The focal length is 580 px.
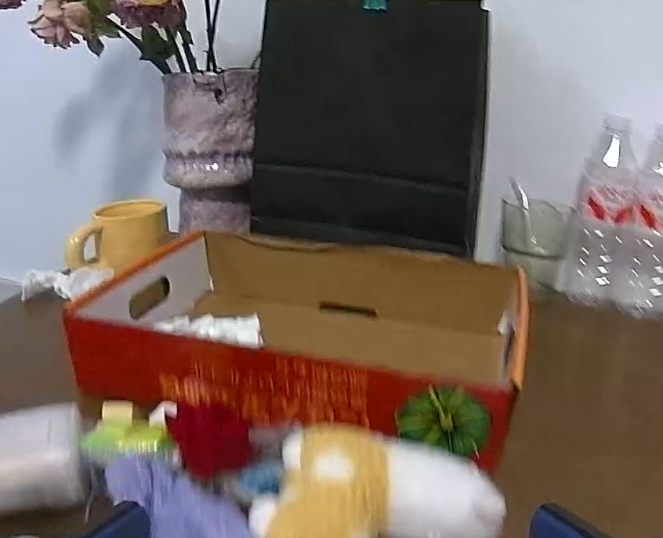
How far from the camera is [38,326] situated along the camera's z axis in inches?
21.81

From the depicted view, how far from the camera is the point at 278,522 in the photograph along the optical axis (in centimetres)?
24.1

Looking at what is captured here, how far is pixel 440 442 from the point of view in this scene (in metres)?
0.34

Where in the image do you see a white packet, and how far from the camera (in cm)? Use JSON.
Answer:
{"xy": [19, 460], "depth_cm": 29.5}

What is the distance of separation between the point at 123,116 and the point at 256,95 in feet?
1.12

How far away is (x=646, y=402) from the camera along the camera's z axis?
43.9 cm

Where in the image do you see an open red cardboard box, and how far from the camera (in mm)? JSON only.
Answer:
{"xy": [278, 385], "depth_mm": 366}

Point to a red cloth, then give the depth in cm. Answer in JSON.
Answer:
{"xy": [211, 436], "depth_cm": 31.6}

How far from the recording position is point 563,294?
0.66 meters

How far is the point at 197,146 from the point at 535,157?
0.40 metres

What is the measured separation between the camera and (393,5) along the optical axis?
22.62 inches

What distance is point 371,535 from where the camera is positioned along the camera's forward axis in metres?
0.25

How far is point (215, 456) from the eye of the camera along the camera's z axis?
31.1 centimetres

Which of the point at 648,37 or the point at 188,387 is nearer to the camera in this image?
the point at 188,387

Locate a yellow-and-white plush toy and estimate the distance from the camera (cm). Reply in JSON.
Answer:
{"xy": [380, 503], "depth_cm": 26.6}

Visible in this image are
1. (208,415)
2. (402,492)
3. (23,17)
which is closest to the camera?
(402,492)

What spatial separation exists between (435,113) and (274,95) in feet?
0.60

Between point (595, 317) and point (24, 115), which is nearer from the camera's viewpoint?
point (595, 317)

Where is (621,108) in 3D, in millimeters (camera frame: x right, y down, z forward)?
(328, -197, 599)

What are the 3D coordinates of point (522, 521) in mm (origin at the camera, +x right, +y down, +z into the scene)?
(114, 146, 308)

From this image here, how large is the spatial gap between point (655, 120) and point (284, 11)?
436 millimetres
